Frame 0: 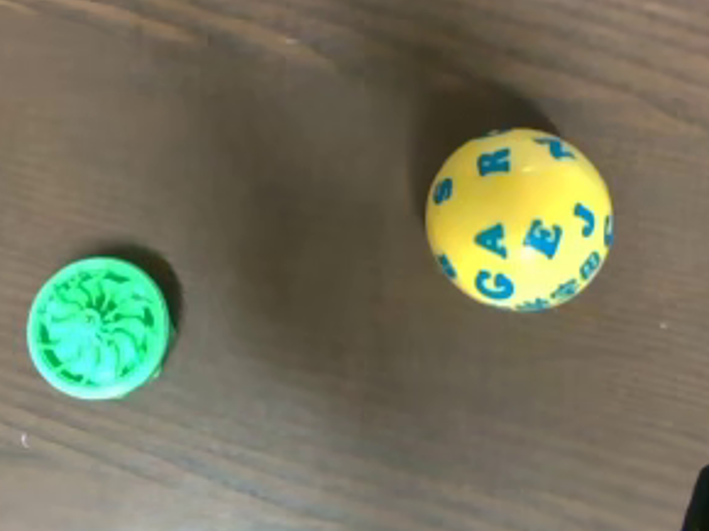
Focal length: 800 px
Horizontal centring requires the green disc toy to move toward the right.
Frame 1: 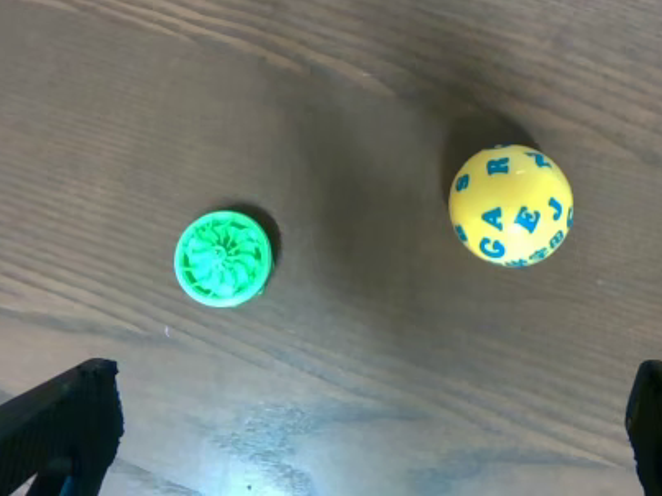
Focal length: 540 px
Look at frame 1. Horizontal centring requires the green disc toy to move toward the right.
